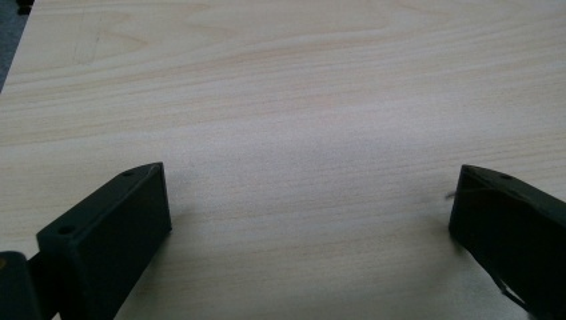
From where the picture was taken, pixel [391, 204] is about 11.9 centimeters away.
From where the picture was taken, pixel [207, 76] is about 15.0 centimeters away.
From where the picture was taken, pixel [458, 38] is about 16.1 centimeters away.
